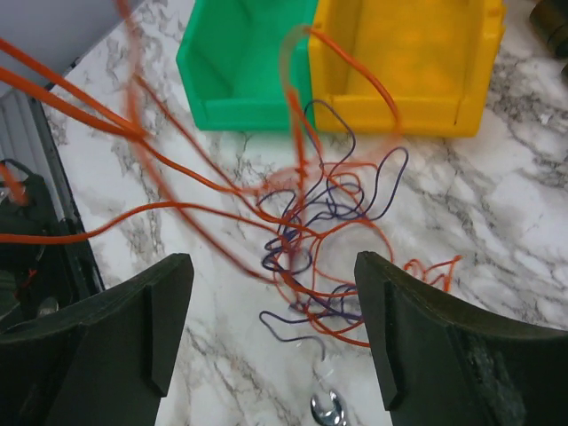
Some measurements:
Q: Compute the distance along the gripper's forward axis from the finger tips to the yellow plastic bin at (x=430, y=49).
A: 0.222 m
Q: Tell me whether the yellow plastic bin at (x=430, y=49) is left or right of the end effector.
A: right
